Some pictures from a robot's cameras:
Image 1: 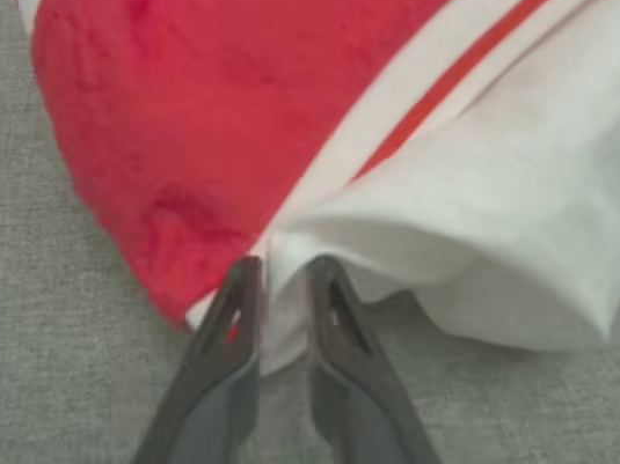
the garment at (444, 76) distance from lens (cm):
10.8
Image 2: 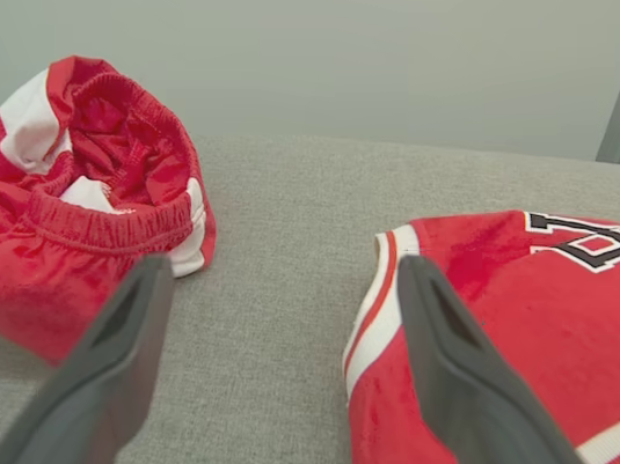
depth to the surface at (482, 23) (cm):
71.7
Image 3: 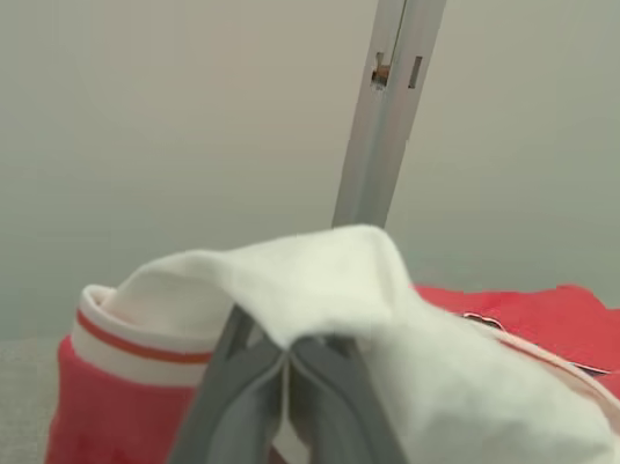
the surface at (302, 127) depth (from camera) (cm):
60.9
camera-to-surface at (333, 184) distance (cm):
65.4
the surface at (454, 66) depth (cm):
64.5
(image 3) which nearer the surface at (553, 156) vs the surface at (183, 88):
surface at (183, 88)
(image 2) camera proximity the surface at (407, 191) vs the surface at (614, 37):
surface at (407, 191)
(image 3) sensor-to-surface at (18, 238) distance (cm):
55.0
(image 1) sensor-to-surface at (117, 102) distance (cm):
11.1
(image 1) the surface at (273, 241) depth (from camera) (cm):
10.4
